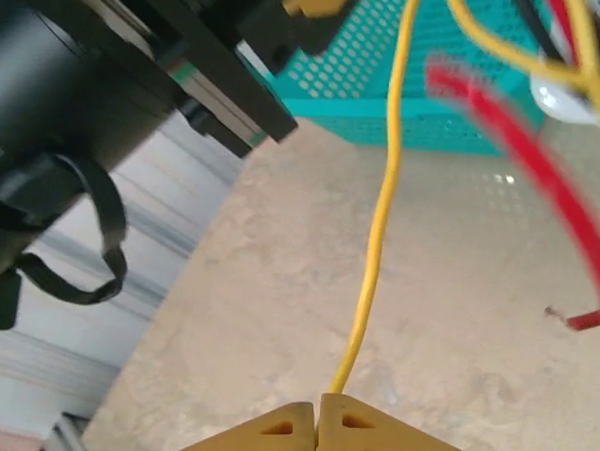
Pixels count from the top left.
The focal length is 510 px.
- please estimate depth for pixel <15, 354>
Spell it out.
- fifty-seven centimetres
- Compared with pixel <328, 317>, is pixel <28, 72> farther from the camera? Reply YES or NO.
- NO
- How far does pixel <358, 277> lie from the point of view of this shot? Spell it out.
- forty-three centimetres
